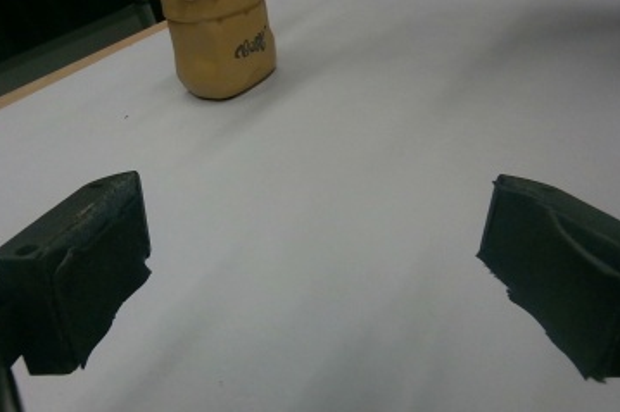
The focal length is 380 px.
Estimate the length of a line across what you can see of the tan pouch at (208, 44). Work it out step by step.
Physical span: about 7.7 cm
Endpoints: (174, 52), (270, 31)
Span in the image = sqrt((270 - 174)^2 + (52 - 31)^2) = 98 px
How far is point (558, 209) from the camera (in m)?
0.07
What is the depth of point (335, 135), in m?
0.24
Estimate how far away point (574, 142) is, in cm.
20.7
